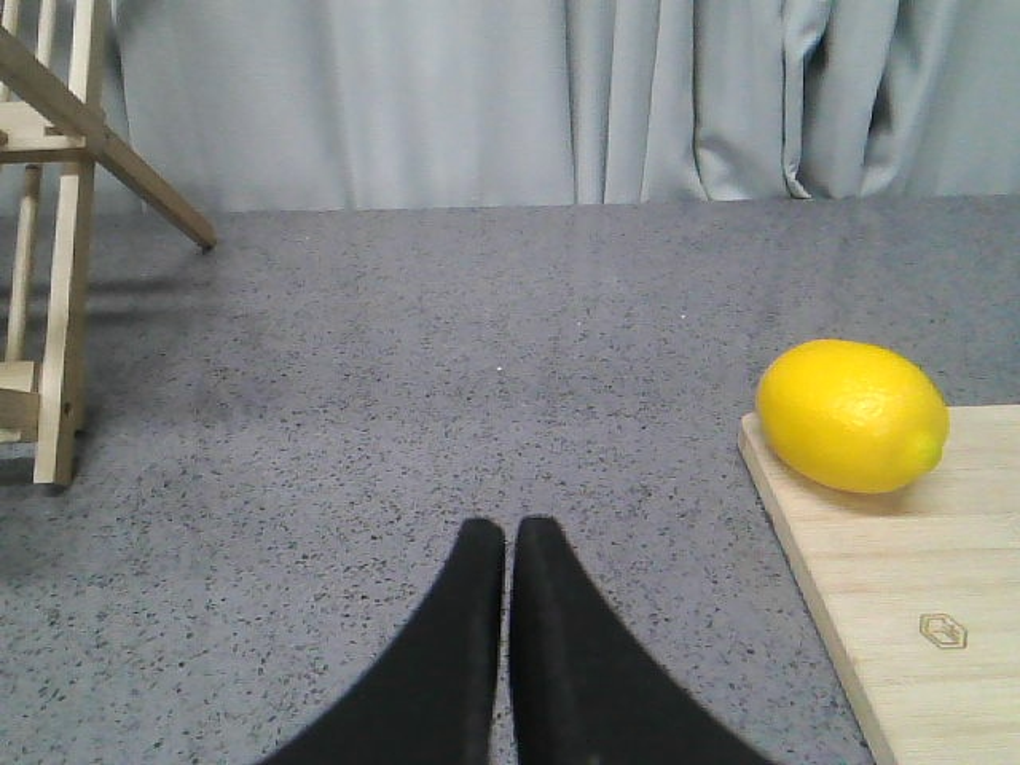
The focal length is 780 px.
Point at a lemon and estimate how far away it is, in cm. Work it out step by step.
Position in the image: (851, 413)
Opposite edges: (837, 488), (866, 343)
Size in pixels = √((866 − 837)² + (488 − 343)²) = 148 px
Actual size ≈ 6.6 cm
Depth = focal length × actual size ÷ size in pixels = 780 × 6.6 ÷ 148 = 34.8 cm
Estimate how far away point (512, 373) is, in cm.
48.3
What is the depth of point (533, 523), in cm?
11.3
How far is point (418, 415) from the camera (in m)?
0.449
